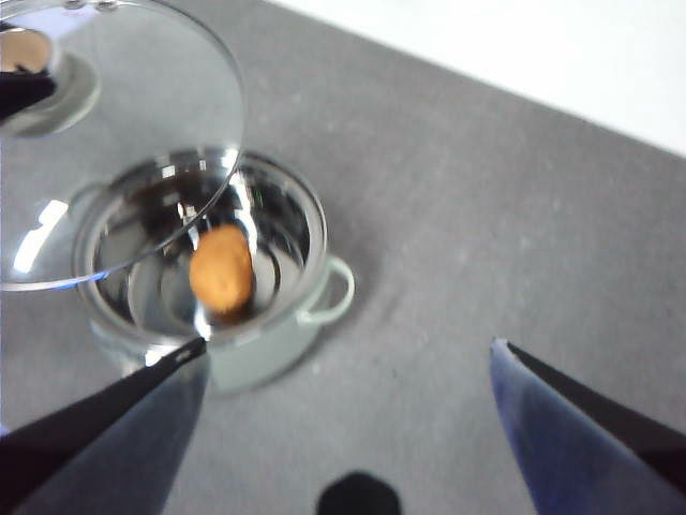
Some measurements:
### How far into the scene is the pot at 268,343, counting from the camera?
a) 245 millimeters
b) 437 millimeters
b)

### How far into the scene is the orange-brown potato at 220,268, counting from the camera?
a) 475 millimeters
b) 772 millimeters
a)

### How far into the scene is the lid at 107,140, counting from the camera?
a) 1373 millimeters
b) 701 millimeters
b)

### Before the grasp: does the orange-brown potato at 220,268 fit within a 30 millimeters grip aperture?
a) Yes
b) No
b)

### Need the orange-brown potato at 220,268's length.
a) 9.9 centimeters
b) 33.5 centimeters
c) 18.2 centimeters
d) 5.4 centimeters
a)

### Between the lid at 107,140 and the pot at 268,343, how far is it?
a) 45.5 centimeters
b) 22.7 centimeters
a)

